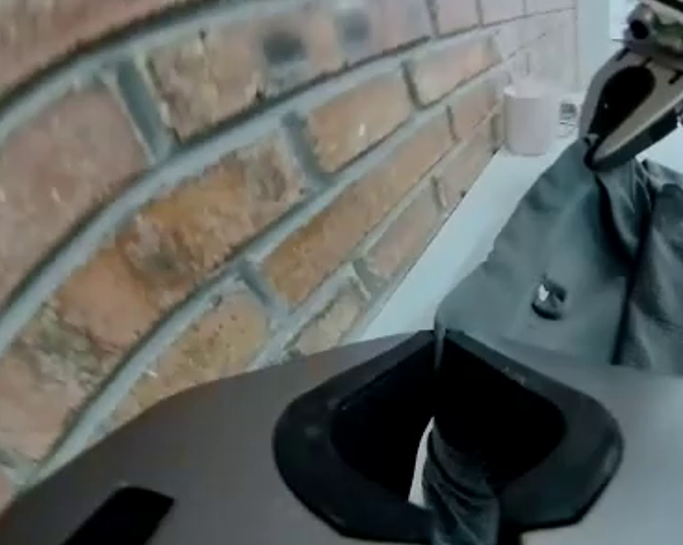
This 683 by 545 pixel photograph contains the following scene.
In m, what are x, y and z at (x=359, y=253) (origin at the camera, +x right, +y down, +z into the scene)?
(0.014, -0.015, 0.229)

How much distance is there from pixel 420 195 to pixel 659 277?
231 mm

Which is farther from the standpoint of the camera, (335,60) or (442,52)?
(442,52)

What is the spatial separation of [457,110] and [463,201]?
11.2 cm

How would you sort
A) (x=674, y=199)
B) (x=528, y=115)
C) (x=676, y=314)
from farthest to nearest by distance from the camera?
(x=528, y=115) > (x=674, y=199) > (x=676, y=314)

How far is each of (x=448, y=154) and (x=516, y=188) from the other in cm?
10.5

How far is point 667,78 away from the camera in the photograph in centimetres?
7.3

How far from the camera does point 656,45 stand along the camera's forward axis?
7.1 cm

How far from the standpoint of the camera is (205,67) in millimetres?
114

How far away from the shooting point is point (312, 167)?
0.573 feet

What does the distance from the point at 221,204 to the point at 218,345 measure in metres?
0.083

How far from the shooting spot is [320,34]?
0.136 m

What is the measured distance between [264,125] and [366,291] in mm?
158

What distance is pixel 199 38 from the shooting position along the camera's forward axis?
10.5 cm

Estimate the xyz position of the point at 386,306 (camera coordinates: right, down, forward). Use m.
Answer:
(0.041, 0.032, 0.262)

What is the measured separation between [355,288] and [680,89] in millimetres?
297

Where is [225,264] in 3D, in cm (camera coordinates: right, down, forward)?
(-6.5, -0.3, 16.3)

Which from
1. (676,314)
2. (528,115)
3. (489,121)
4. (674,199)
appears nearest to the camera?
(676,314)

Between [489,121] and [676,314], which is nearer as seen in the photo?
[676,314]

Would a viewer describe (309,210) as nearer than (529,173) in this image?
Yes

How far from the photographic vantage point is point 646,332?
0.125 metres

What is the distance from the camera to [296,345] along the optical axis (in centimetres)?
21.6

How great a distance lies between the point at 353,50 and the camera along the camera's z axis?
15.5 cm
